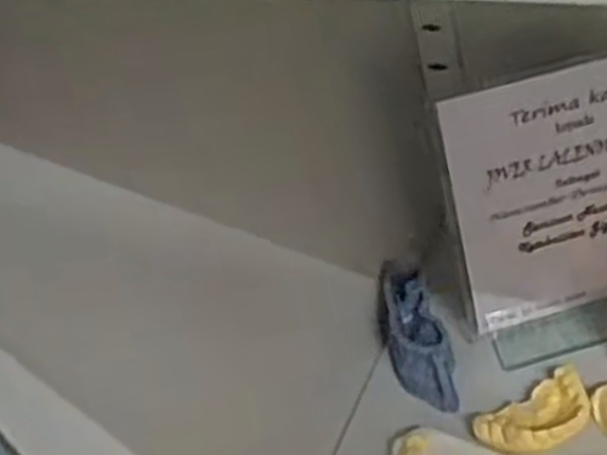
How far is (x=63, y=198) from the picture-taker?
32.1 centimetres

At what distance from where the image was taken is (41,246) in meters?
0.311

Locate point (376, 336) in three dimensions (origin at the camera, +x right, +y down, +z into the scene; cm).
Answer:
(4.2, 6.2, 51.9)

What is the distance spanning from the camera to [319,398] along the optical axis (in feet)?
1.571

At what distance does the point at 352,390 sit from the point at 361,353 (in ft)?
0.067

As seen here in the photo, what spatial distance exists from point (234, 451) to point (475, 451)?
0.123 m

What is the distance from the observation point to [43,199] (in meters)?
0.312

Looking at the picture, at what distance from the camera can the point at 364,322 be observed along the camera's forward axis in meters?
0.511

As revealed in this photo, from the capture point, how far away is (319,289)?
0.472m

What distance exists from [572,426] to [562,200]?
0.117 metres

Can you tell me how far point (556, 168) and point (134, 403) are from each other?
23.2 cm

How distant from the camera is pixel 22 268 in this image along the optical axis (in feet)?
0.991

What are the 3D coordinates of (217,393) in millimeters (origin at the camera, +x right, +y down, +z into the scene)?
(-34, 71, 403)

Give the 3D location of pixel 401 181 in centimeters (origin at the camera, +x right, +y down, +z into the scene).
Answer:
(5.5, -2.5, 51.2)

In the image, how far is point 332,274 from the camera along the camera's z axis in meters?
0.481

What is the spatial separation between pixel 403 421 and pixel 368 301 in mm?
72

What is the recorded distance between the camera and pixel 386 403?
0.521 metres
